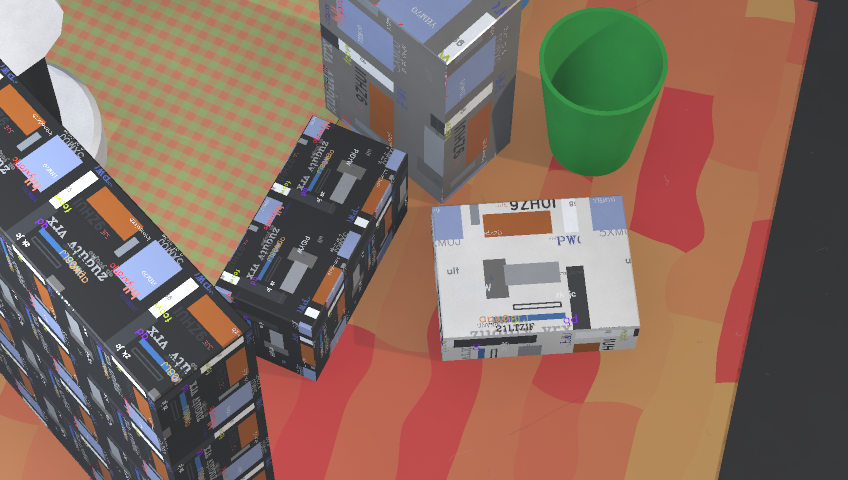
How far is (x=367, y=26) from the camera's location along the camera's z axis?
116.0cm

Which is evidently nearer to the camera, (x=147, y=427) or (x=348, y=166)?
(x=147, y=427)

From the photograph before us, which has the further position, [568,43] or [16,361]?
[568,43]

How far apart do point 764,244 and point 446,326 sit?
0.689 feet

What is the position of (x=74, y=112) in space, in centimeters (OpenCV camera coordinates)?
(-21.2, -7.7, 124.6)

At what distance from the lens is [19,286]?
0.96m

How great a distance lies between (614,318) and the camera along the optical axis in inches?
46.73

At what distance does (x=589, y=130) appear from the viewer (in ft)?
3.96

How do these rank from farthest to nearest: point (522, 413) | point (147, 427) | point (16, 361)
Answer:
point (522, 413) > point (16, 361) > point (147, 427)

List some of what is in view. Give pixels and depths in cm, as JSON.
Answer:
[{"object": "box", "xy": [316, 244], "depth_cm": 116.6}]

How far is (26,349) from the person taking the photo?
1.06 metres

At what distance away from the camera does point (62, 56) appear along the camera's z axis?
51.43 inches

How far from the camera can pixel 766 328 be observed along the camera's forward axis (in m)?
1.99

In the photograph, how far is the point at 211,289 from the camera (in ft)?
2.94

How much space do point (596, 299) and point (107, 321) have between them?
0.39 m

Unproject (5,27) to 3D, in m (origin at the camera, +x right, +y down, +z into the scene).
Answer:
(-0.220, -0.112, 1.078)

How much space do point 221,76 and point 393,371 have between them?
23.2cm
